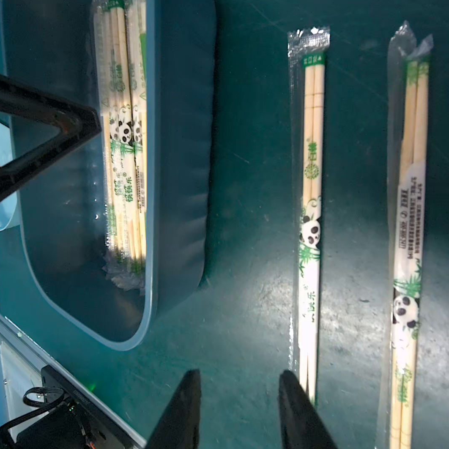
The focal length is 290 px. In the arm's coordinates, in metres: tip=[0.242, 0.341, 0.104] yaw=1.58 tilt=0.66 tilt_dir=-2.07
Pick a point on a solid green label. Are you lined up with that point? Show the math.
Solid green label: pixel (313, 59)
Where the gripper would land if lowered straight down: (320, 303)
Offset right in the picture ≈ -0.010 m
Offset up in the picture ≈ 0.126 m
Picture right, in the arm's axes = (cos(yaw), sin(yaw)) = (cos(1.58), sin(1.58)) = (-0.009, 1.000)
Picture up, in the arm's axes = (-sin(yaw), cos(yaw)) = (-1.000, -0.009)
Move = offset right × picture right + offset up × picture up = -0.010 × (-0.009, 1.000) + 0.126 × (-1.000, -0.009) = (-0.126, -0.011) m
Goal = tip + move = (0.242, 0.341) + (-0.126, -0.011) = (0.116, 0.330) m
Distance to move = √((-0.126)² + (-0.011)²) = 0.126 m
Lined up (within 0.02 m)? 0.126 ≥ 0.02, so no
